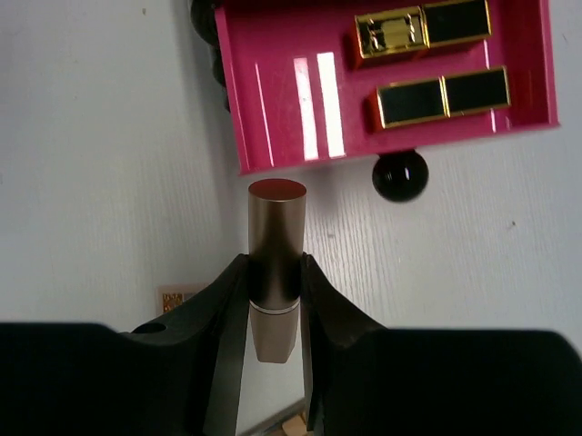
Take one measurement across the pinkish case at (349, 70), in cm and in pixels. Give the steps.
Physical size ≈ 17.0 cm
Opposite edges: (227, 88), (550, 41)
Size in the image = √((550 − 227)² + (88 − 41)²) = 326 px
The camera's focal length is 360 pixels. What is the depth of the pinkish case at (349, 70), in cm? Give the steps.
Distance = focal length × physical size ÷ size in the image = 360 × 17.0 ÷ 326 = 18.8 cm
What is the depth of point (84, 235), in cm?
32.5
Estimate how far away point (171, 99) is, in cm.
33.4
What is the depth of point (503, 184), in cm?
34.5
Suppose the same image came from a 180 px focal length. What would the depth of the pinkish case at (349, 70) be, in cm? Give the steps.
Distance = focal length × physical size ÷ size in the image = 180 × 17.0 ÷ 326 = 9.4 cm
